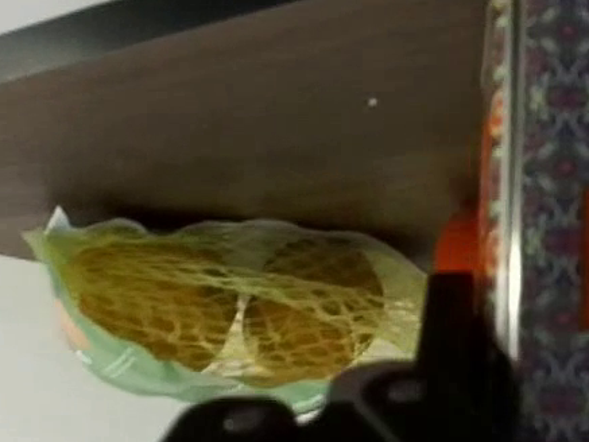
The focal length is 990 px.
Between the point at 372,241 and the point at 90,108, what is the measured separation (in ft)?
0.439

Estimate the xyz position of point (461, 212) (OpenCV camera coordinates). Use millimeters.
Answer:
(50, -3, 291)

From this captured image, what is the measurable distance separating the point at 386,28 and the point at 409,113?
0.045m

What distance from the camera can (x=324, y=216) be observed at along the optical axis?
0.327m

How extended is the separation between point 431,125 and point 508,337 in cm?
11.0

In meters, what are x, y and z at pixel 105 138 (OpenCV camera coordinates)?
(-0.045, -0.021, 0.261)

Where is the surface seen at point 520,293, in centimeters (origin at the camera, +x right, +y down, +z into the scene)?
(2.9, 0.9, 12.6)

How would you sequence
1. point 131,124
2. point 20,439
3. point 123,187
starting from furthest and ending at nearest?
point 20,439, point 123,187, point 131,124

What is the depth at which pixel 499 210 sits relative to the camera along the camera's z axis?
133 mm

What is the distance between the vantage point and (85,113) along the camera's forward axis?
244 mm

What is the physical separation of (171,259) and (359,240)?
0.062 meters

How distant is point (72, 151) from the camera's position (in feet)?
0.902

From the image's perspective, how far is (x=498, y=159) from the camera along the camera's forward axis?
0.450 feet

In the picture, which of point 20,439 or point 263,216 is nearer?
point 263,216

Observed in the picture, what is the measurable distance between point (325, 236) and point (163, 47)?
0.152 m

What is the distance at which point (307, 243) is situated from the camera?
1.114 feet

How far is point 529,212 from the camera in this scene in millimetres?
129

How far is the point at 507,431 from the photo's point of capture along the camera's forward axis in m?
0.122

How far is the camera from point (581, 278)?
0.125 m

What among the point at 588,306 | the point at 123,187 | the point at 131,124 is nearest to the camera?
the point at 588,306

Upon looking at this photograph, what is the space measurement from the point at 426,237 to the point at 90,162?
117mm

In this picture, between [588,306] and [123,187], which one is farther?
[123,187]

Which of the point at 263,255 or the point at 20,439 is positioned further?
the point at 20,439
